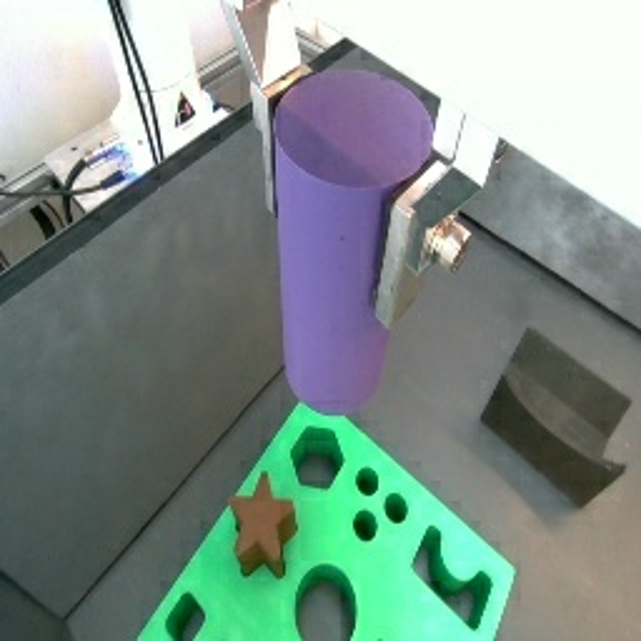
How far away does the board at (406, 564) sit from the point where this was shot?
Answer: 34.1 centimetres
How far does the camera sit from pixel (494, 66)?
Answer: 6.7 centimetres
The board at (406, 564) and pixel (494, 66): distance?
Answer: 33.9 centimetres
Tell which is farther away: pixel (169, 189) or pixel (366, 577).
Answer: Pixel (169, 189)
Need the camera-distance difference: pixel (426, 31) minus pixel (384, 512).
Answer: -29.0 centimetres
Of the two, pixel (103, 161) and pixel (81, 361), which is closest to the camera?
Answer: Pixel (81, 361)
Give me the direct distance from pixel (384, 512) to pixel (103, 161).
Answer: 57.0 centimetres
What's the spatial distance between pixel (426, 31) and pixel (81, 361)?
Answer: 38.9 centimetres
